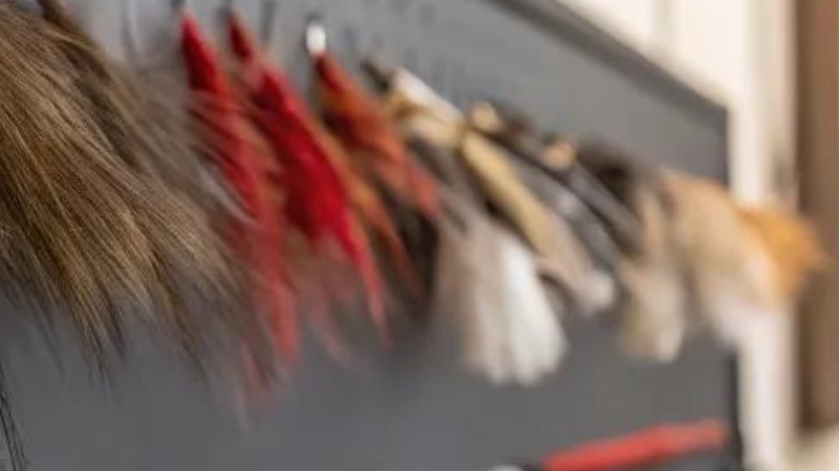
how big is the red feather fly at [243, 191] lengthwise
Report lengths in inches.
3.3 in end to end.
How far would I have to move to get from the brown feather fly at [23, 139] to the red feather fly at [243, 191] in a straight line? Report lengths in inches.
I get 4.7 in.
Depth to the brown feather fly at [23, 139], please. Report lengths in inches.
It's 17.0 in away.
Need depth of the red feather fly at [243, 191] from the camera. Report lengths in inches.
The red feather fly at [243, 191] sits about 21.4 in away.
